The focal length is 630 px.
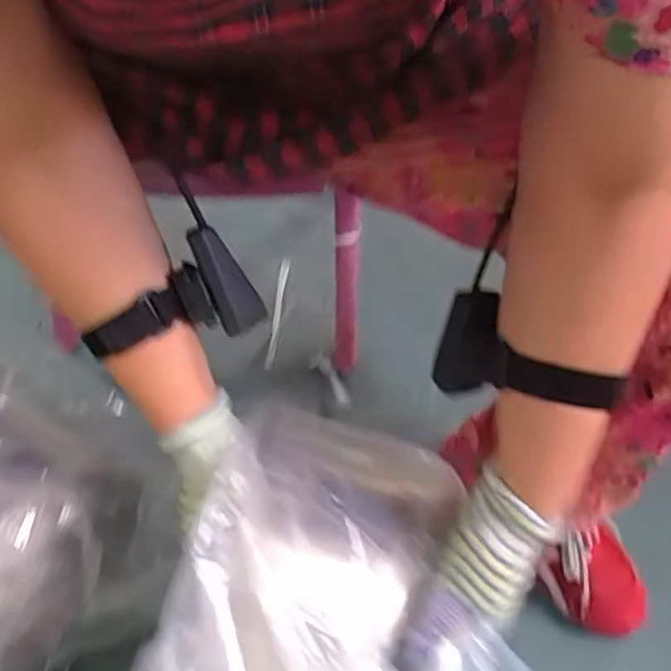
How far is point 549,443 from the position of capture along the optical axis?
381 mm

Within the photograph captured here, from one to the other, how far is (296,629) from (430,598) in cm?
8.3

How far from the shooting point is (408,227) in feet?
2.73

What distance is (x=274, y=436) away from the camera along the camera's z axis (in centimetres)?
46.1

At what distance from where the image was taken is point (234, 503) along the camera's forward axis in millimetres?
379

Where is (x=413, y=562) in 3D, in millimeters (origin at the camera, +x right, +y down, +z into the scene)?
(49, 143, 397)

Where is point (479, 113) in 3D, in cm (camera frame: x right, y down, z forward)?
(8.9, -13.7, 39.2)

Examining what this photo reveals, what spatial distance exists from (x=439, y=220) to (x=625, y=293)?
0.17 m

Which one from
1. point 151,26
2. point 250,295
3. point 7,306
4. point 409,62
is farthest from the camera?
point 7,306

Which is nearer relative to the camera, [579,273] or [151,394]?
[579,273]

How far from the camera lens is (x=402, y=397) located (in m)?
0.77

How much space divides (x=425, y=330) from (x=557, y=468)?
42.8 cm

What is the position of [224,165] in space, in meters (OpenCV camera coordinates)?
(-0.065, -0.099, 0.370)

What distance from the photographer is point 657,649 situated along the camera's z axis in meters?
0.58

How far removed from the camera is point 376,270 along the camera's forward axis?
0.84 meters

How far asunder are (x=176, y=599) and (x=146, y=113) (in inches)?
10.97

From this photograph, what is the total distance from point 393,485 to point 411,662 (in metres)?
0.11

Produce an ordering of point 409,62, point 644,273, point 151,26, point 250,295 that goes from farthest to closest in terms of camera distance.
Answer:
point 250,295 → point 409,62 → point 644,273 → point 151,26

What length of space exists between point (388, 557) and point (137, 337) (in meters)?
0.20

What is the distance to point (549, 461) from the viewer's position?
37.9cm

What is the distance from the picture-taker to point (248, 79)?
14.37 inches

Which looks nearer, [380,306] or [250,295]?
[250,295]

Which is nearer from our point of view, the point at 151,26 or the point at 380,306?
the point at 151,26
